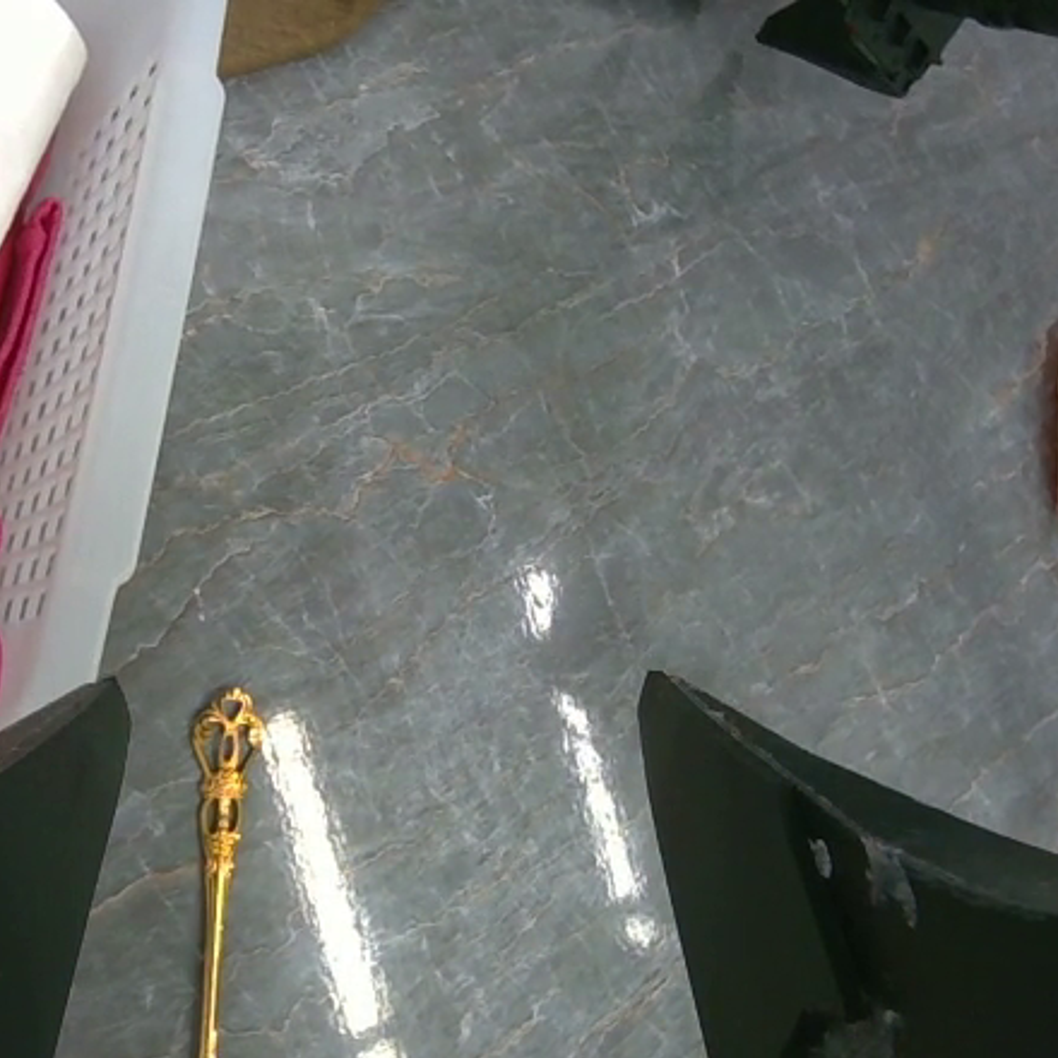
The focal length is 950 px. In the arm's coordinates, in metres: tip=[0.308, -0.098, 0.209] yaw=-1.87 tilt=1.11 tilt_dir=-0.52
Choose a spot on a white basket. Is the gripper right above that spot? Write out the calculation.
White basket: at (133, 145)
Spot straight below the gripper: (163, 733)
Offset right in the image ≈ -0.030 m
Offset up in the image ≈ 0.160 m
Image right, in the arm's axes = (cos(yaw), sin(yaw)) = (cos(-1.87), sin(-1.87)) = (-0.295, -0.956)
Image up, in the arm's axes = (-sin(yaw), cos(yaw)) = (0.956, -0.295)
Move = offset right · image right + offset up · image up = -0.030 · (-0.295, -0.956) + 0.160 · (0.956, -0.295) = (0.162, -0.019) m
Target = tip + move = (0.308, -0.098) + (0.162, -0.019) = (0.470, -0.117) m
Length of the move = √(0.162² + (-0.019)²) = 0.163 m
Lined up (within 0.02 m)? 0.163 ≥ 0.02, so no
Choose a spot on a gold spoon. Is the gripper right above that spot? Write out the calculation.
Gold spoon: at (224, 734)
Spot straight below the gripper: (163, 733)
Offset right in the image ≈ 0.022 m
Offset up in the image ≈ 0.000 m
Image right, in the arm's axes = (cos(yaw), sin(yaw)) = (cos(-1.87), sin(-1.87)) = (-0.295, -0.956)
Image up, in the arm's axes = (-sin(yaw), cos(yaw)) = (0.956, -0.295)
Move = offset right · image right + offset up · image up = 0.022 · (-0.295, -0.956) + 0.000 · (0.956, -0.295) = (-0.006, -0.021) m
Target = tip + move = (0.308, -0.098) + (-0.006, -0.021) = (0.302, -0.119) m
Length of the move = √((-0.006)² + (-0.021)²) = 0.022 m
Lined up (within 0.02 m)? 0.022 ≥ 0.02, so no
